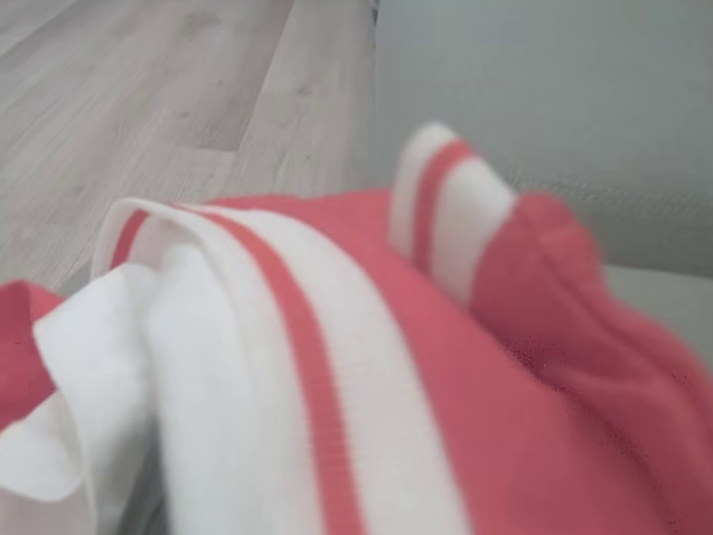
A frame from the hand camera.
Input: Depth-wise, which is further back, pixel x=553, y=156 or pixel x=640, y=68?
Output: That's pixel x=640, y=68.
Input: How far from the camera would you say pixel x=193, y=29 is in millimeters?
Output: Maybe 1659 mm.
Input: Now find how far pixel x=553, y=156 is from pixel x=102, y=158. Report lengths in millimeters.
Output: Around 858 mm.
